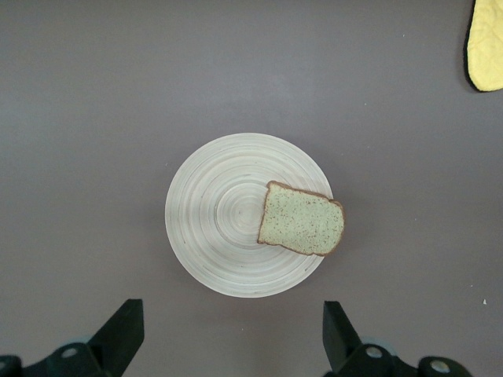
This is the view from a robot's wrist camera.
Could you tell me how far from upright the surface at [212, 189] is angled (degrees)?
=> 77
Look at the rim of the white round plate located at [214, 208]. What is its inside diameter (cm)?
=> 27
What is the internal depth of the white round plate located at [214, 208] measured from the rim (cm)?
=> 3
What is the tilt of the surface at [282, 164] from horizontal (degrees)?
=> 20
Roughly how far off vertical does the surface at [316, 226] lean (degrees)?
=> 75
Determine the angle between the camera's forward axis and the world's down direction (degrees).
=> 9
